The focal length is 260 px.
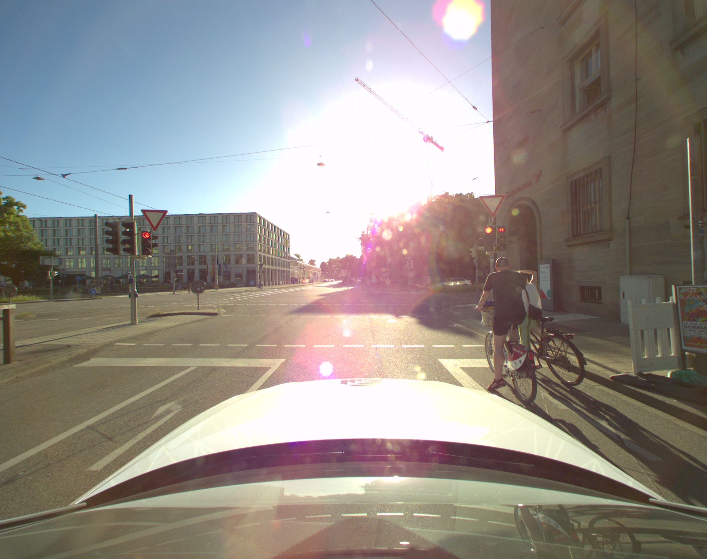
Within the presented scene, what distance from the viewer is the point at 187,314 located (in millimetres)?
11594

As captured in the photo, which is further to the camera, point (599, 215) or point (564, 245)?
point (564, 245)

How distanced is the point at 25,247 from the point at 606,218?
6051 cm

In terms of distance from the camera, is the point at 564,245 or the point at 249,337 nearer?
the point at 249,337

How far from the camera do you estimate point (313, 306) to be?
1542cm

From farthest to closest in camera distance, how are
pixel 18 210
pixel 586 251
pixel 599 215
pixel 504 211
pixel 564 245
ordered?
pixel 18 210
pixel 504 211
pixel 564 245
pixel 586 251
pixel 599 215

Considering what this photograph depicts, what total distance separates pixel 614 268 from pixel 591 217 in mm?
2049

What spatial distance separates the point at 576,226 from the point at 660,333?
6.91 metres

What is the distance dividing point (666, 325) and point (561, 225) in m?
7.30

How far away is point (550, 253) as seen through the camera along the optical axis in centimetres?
1040

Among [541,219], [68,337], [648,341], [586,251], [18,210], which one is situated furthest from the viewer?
[18,210]

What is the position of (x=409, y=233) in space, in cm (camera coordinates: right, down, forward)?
(939, -816, 4912)

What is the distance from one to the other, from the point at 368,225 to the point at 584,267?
44.0m

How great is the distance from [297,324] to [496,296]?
704 centimetres

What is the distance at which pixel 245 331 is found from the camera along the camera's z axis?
7.95m

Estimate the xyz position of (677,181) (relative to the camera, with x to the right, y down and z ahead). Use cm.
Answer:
(746, -222, 619)

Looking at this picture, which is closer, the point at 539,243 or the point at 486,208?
the point at 486,208

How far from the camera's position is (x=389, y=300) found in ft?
60.6

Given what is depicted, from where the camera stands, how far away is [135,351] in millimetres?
5821

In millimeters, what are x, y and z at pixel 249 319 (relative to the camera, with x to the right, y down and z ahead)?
(-4357, 1629, 10569)

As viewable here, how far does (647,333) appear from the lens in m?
3.66

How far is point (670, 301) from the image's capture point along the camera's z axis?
3.67 meters

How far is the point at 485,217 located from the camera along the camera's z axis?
42040 millimetres
